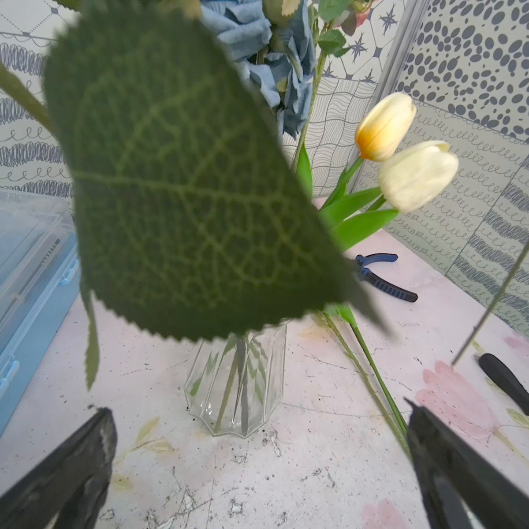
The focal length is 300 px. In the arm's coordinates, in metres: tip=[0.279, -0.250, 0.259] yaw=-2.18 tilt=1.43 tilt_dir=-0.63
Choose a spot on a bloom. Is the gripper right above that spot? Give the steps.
Bloom: pixel (419, 171)
Spot straight below the gripper: below the image
Error right in the image ≈ 0.086 m
Error up in the image ≈ 0.122 m
Image right, in the arm's axes = (cos(yaw), sin(yaw)) = (cos(-2.18), sin(-2.18)) = (-0.572, -0.820)
Image up, in the arm's axes = (-sin(yaw), cos(yaw)) = (0.820, -0.572)
Move = error right × image right + error up × image up = 0.086 × (-0.572, -0.820) + 0.122 × (0.820, -0.572) = (0.051, -0.140) m
New position = tip + move = (0.279, -0.250) + (0.051, -0.140) = (0.330, -0.390) m
Length of the move = √(0.051² + (-0.140)²) = 0.149 m
Lined up (within 0.02 m)? 0.149 ≥ 0.02, so no
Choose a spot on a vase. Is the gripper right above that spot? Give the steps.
Vase: pixel (234, 382)
Spot straight below the gripper: below the image
Error right in the image ≈ 0.000 m
Error up in the image ≈ 0.113 m
Image right, in the arm's axes = (cos(yaw), sin(yaw)) = (cos(-2.18), sin(-2.18)) = (-0.572, -0.820)
Image up, in the arm's axes = (-sin(yaw), cos(yaw)) = (0.820, -0.572)
Move = error right × image right + error up × image up = 0.000 × (-0.572, -0.820) + 0.113 × (0.820, -0.572) = (0.093, -0.065) m
New position = tip + move = (0.279, -0.250) + (0.093, -0.065) = (0.372, -0.315) m
Length of the move = √(0.093² + (-0.065)²) = 0.113 m
Lined up (within 0.02 m)? 0.113 ≥ 0.02, so no
